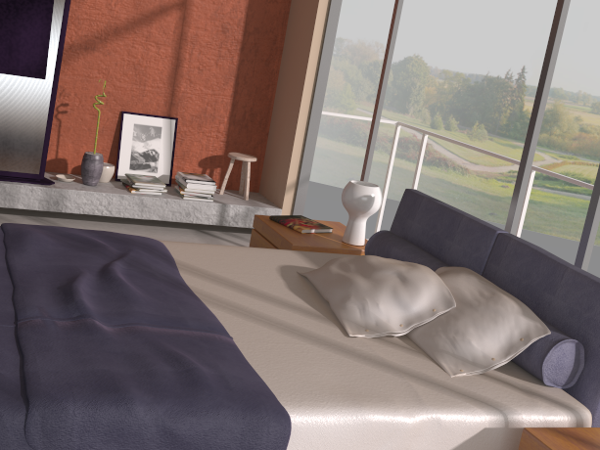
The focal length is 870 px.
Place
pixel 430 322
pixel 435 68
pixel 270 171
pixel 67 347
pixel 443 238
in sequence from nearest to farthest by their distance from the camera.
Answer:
pixel 67 347, pixel 430 322, pixel 443 238, pixel 270 171, pixel 435 68

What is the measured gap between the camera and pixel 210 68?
22.9ft

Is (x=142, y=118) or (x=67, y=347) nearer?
(x=67, y=347)

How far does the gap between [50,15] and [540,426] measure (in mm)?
4543

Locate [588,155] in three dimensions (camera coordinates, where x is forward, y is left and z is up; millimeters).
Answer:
(22265, -7256, 1769)

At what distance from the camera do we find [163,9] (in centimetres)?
671

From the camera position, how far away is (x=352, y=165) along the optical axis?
24.1 m

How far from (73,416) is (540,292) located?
1966mm

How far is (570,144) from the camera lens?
22.4 m

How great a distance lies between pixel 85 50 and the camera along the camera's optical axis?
657 centimetres

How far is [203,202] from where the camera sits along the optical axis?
664cm

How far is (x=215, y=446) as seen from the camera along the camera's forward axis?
96.3 inches

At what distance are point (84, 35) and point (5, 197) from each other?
141 cm

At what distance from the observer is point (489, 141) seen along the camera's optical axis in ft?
75.2

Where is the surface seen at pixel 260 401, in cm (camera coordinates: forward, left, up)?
(257, 12, -52)

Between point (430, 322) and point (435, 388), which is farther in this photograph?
point (430, 322)

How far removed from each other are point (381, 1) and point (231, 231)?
17.5 meters

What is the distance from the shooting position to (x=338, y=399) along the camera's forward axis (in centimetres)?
271

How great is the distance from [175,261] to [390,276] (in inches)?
37.9

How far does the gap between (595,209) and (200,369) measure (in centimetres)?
213

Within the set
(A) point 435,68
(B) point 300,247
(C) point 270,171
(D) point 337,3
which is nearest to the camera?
(B) point 300,247

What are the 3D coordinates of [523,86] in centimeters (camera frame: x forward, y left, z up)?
(2247, -569, 355)

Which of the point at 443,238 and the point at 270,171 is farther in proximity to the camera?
the point at 270,171
